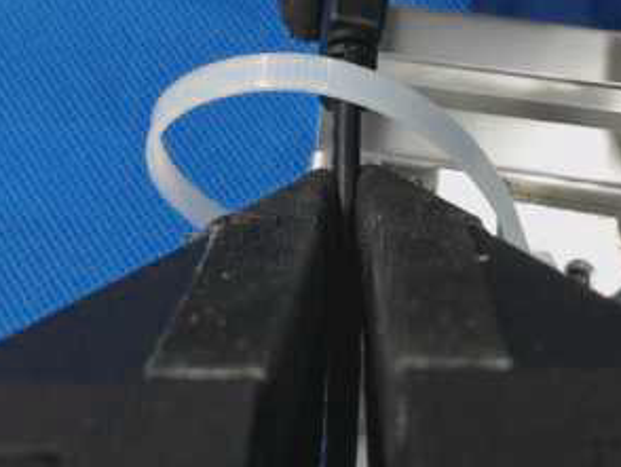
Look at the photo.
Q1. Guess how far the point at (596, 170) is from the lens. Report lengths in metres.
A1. About 0.204 m.

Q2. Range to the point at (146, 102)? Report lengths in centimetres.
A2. Its depth is about 24.3 cm.

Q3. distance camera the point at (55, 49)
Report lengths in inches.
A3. Maybe 9.7 in.

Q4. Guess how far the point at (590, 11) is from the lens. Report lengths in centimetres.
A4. It's roughly 25.5 cm from the lens.

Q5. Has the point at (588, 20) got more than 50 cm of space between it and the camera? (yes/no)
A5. no

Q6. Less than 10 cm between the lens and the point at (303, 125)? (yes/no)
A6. no

